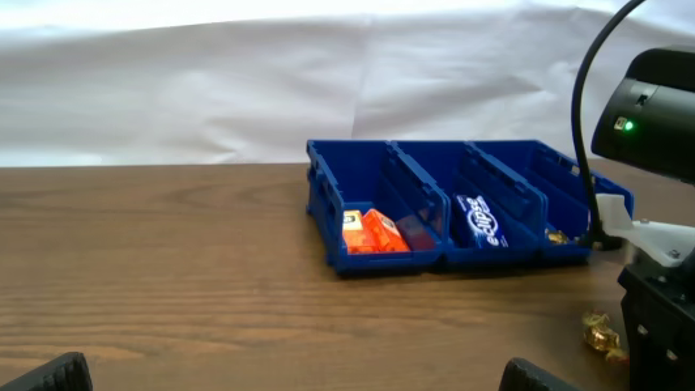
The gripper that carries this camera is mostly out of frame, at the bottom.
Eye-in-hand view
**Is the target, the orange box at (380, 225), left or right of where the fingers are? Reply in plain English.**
Pretty sure it's right.

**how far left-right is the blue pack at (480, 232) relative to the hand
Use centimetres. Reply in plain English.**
For the blue pack at (480, 232): 17.3 centimetres to the right.

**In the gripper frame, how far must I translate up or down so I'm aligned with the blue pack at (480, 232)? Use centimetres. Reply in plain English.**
The up/down move of the end effector in its own frame that lines it up with the blue pack at (480, 232) is 11.9 centimetres down.

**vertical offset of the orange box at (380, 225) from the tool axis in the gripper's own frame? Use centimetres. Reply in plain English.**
The up/down offset of the orange box at (380, 225) from the tool axis, in the end effector's frame, is 11.3 centimetres down.

